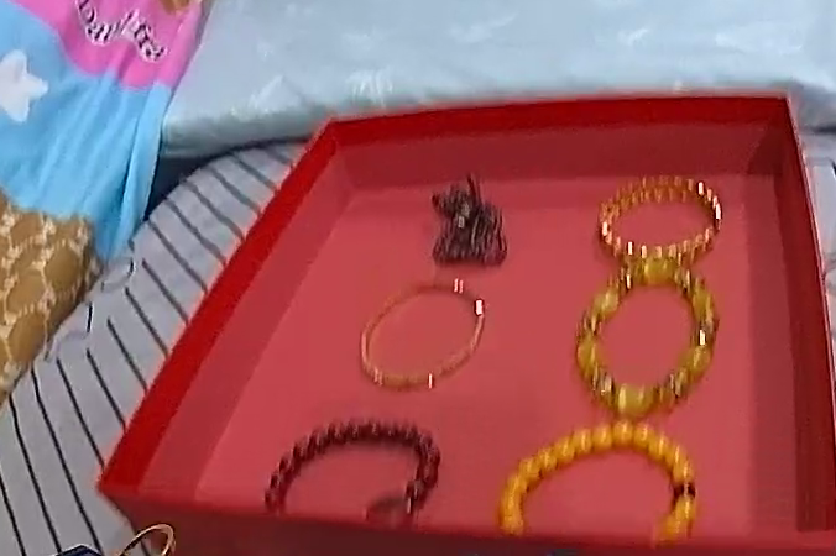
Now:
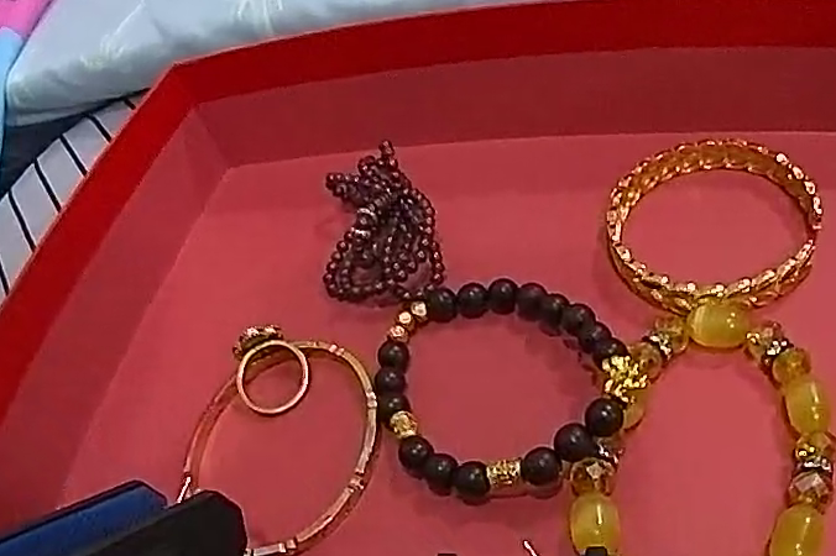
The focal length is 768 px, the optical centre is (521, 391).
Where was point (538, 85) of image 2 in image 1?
[561, 148]
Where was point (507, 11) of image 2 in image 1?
[545, 103]
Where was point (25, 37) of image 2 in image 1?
[173, 89]
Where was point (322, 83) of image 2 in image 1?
[428, 140]
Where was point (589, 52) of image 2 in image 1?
[591, 129]
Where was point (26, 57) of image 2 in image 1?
[178, 104]
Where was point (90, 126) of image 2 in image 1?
[232, 161]
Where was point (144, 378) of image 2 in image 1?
[312, 307]
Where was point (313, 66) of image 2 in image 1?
[424, 129]
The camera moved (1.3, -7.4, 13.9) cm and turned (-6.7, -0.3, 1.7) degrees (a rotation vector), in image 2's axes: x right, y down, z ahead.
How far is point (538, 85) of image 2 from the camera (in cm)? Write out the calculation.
Match in image 1: (561, 148)
Lens distortion: too large to triangulate
Estimated depth ~ 21.1 cm
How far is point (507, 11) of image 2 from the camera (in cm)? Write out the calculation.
Match in image 1: (545, 103)
Lens distortion: too large to triangulate
Estimated depth ~ 19.2 cm
